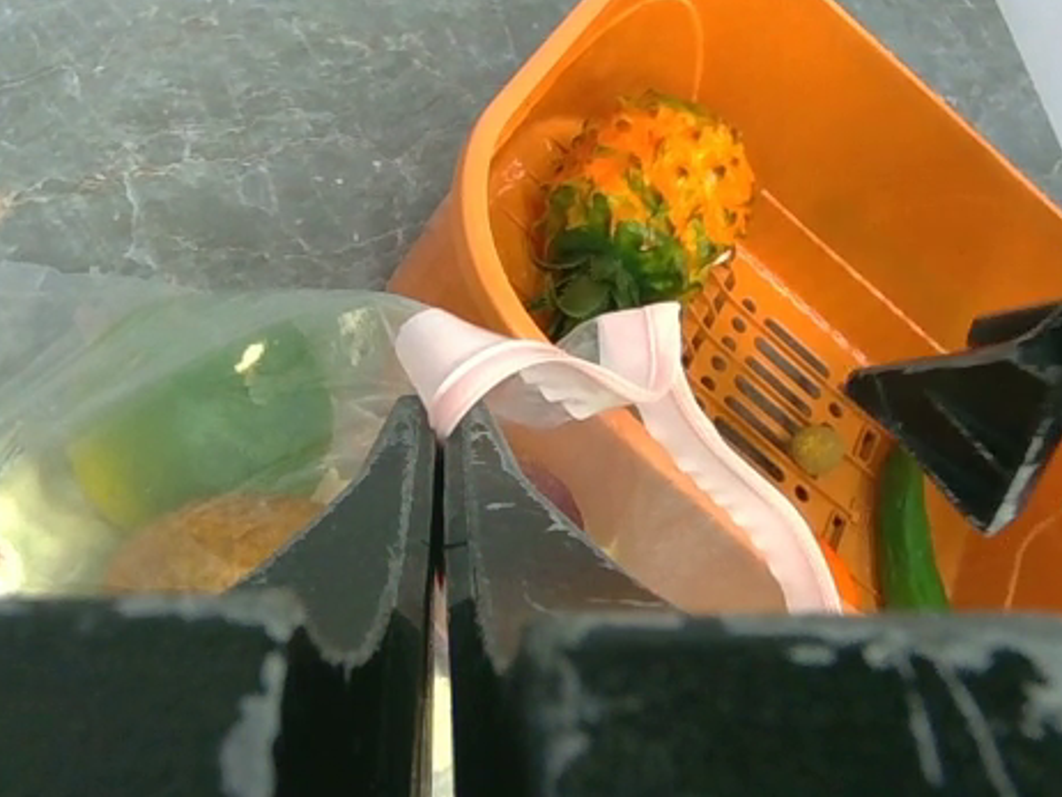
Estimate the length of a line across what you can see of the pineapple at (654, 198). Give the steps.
Actual span ≈ 10.3 cm
Edge pixels: (542, 235), (747, 168)
Apparent span = √((747 - 542)² + (235 - 168)²) = 216 px
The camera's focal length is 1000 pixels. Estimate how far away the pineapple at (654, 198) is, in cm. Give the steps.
Distance = focal length · actual span / apparent span = 1000 · 10.3 / 216 = 47.7 cm
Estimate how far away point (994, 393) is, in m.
0.339
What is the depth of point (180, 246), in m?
0.467
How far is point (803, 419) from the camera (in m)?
0.566
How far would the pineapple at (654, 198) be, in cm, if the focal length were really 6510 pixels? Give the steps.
Distance = focal length · actual span / apparent span = 6510 · 10.3 / 216 = 310.4 cm
